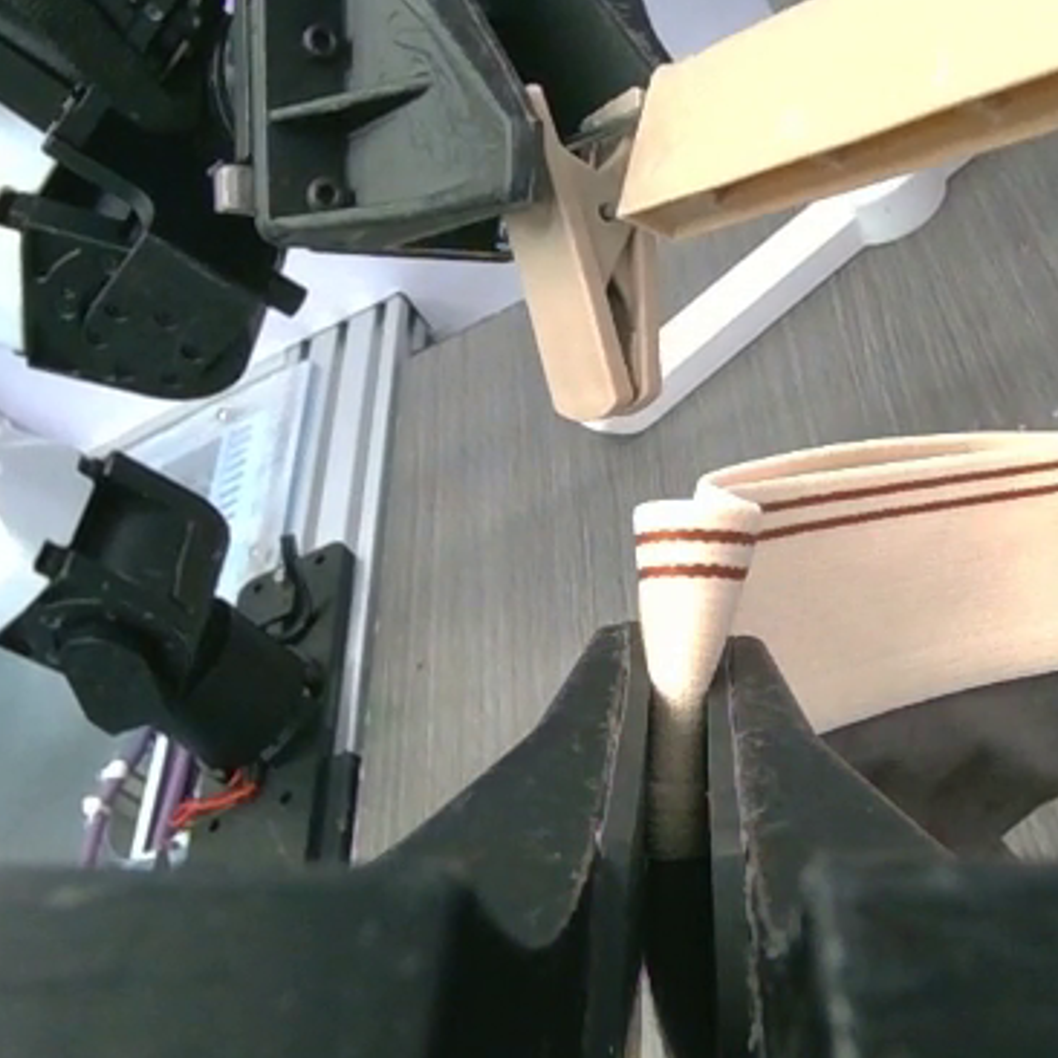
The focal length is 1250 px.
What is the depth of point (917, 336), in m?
0.556
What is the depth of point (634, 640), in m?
0.134
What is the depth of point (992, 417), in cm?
50.5
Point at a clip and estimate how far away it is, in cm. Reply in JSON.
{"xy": [585, 258], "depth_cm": 20.6}
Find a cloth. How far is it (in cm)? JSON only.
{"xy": [900, 556], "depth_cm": 17.5}
